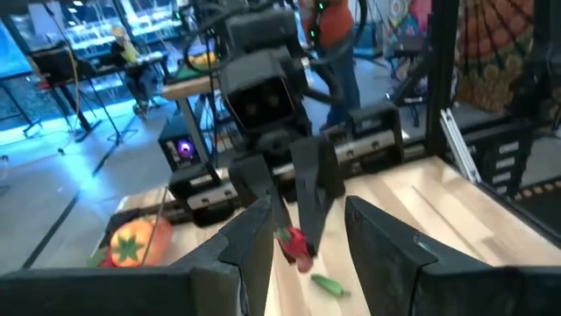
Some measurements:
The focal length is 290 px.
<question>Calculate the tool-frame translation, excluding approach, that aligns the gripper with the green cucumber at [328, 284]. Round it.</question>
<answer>right: 2 inches / down: 10 inches</answer>
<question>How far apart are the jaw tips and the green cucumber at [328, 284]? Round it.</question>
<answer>13 inches</answer>
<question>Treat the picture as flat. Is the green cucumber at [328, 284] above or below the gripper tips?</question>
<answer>below</answer>
